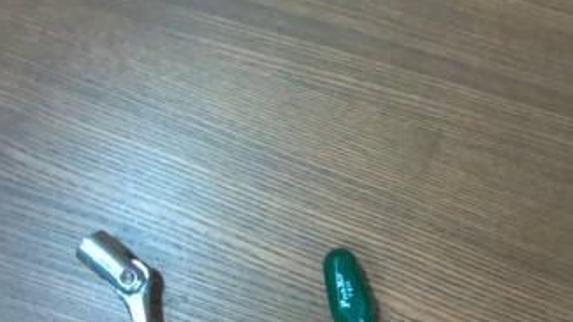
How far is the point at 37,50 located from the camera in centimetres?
33.0

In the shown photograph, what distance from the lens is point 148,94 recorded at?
317 millimetres

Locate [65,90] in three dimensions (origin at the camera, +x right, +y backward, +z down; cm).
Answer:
(-11.2, -32.1, -3.7)

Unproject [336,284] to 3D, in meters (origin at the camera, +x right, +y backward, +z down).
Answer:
(0.023, -0.260, 0.056)

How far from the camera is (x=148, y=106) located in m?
0.315

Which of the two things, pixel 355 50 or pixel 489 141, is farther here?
pixel 355 50

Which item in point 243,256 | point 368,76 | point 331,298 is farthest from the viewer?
point 368,76

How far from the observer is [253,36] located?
32.6 centimetres

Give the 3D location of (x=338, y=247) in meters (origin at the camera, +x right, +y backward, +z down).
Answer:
(0.026, -0.282, 0.042)

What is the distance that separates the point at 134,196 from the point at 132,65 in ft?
0.239

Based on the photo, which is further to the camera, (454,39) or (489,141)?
(454,39)

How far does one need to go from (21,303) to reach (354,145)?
0.171 metres

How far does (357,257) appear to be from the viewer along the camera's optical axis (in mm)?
279

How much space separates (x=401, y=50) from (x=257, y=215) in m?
0.122

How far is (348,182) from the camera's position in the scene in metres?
0.293

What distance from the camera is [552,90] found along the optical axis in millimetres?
302

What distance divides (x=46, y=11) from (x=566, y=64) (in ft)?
0.961

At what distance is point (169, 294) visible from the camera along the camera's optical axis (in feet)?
0.922

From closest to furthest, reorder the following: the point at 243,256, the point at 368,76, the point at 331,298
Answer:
the point at 331,298
the point at 243,256
the point at 368,76

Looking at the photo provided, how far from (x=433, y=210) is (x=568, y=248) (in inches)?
2.85

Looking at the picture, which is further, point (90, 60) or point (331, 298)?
point (90, 60)

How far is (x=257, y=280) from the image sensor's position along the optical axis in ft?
0.918

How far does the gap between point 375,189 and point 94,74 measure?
16.0 cm
